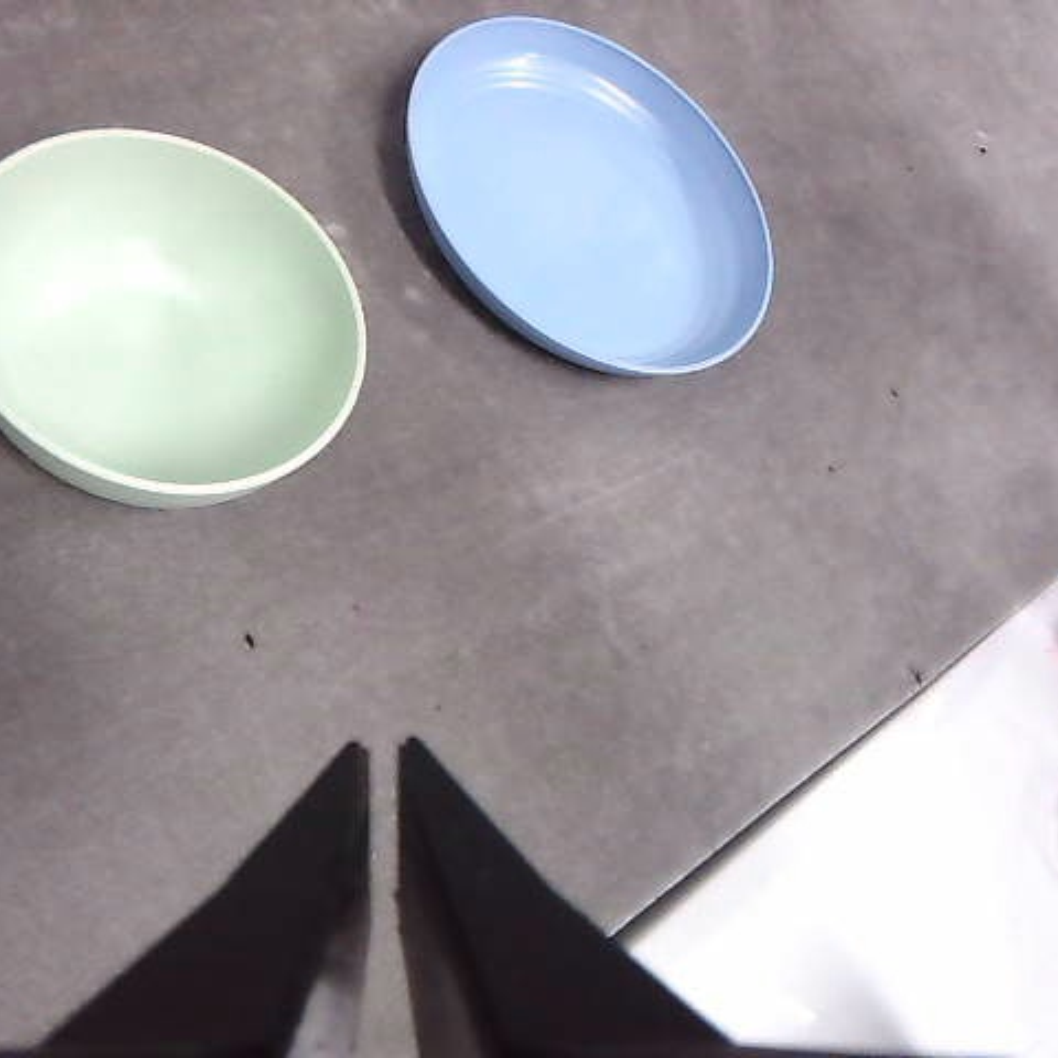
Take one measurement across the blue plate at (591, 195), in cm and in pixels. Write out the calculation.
Real span ≈ 20.2 cm
Opposite edges: (433, 47), (737, 351)
Apparent span = √((737 − 433)² + (351 − 47)²) = 430 px
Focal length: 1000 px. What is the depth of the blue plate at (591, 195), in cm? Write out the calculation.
Distance = focal length × real span ÷ apparent span = 1000 × 20.2 ÷ 430 = 47.0 cm
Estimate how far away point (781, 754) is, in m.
0.43
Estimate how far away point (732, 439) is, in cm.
48.7
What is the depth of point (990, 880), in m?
0.45
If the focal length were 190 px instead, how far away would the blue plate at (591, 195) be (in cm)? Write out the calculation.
Distance = focal length × real span ÷ apparent span = 190 × 20.2 ÷ 430 = 8.9 cm
